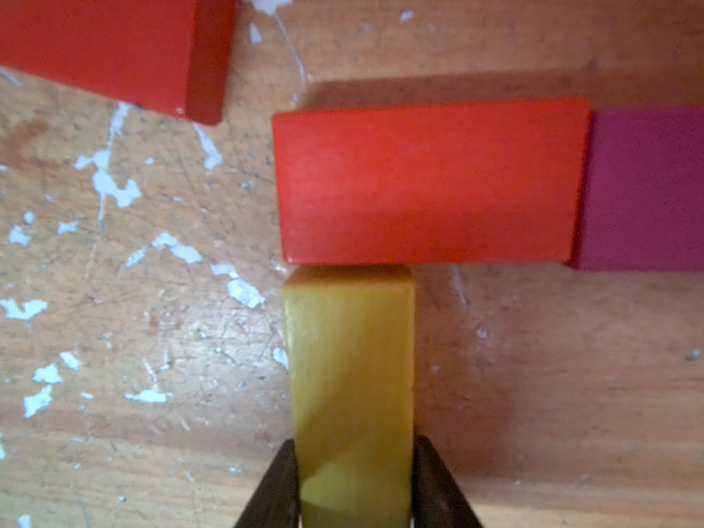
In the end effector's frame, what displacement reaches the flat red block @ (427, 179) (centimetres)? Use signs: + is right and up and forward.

(1.3, 7.3, 0.2)

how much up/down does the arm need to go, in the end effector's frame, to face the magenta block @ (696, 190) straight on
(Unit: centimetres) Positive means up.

7.2

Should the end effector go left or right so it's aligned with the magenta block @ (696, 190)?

right

